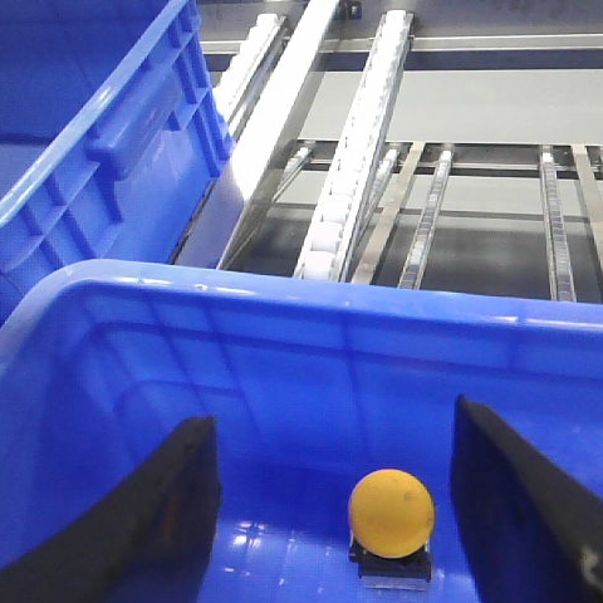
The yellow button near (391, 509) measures 3.7 cm across.
